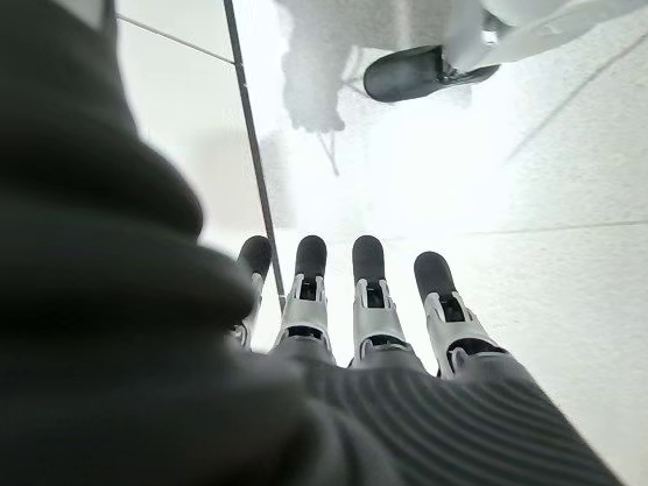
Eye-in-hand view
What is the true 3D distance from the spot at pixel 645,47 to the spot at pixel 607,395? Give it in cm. about 49.8 cm
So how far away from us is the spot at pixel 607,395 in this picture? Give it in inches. about 22.0 in
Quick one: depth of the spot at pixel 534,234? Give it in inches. about 20.2 in
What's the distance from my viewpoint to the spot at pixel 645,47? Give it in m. about 0.432 m
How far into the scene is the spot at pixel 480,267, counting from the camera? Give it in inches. about 21.0 in
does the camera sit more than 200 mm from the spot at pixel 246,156 yes
